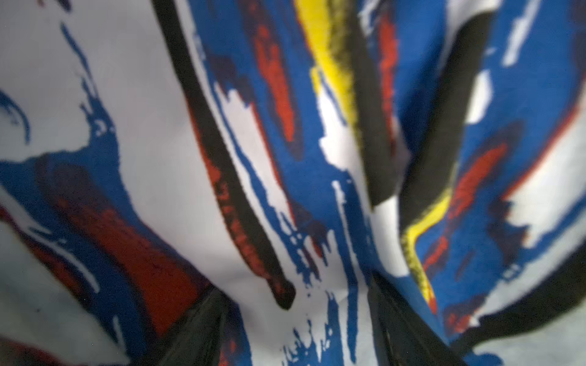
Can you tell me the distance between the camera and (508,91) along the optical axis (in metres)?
0.07

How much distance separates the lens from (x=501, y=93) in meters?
0.07

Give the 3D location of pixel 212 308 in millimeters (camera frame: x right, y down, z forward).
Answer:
(-31, 47, 79)

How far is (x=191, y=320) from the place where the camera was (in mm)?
70

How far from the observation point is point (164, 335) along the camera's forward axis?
6.4 cm

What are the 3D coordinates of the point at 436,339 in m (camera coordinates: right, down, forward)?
(0.045, 0.047, 0.064)

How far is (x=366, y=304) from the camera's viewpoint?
4.08 inches

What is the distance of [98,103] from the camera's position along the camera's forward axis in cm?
7.2

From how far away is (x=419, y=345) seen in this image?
63 mm

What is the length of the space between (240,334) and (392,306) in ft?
0.25

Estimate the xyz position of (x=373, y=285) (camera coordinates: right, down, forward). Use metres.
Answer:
(0.037, 0.047, 0.096)

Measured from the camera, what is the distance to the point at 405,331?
7.0 centimetres

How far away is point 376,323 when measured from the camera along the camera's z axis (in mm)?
93
